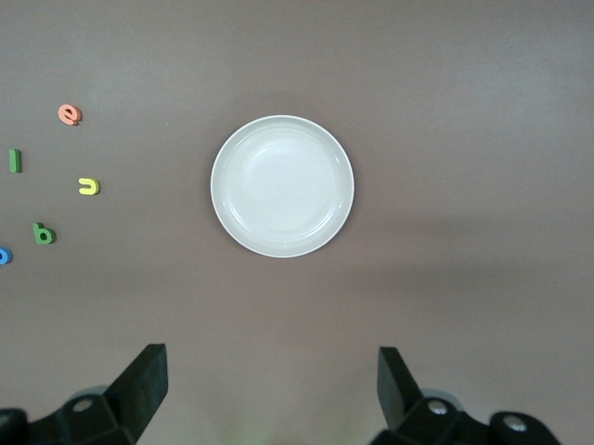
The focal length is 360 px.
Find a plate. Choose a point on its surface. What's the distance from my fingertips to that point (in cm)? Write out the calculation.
Where the fingertips would meet: at (275, 354), depth ≈ 16.4 cm
Plate: at (283, 183), depth ≈ 51.3 cm
Ahead = object depth - fingertip depth = 51.3 - 16.4 = 34.9 cm
Right of the fingertips ≈ -1.2 cm
Down from the fingertips ≈ -11.8 cm
Total distance = √(ahead² + right² + down²) = √(34.9² + (-1.2)² + (-11.8)²) = 36.9 cm
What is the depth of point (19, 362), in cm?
58.0
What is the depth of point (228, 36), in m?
0.472
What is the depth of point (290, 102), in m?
0.492
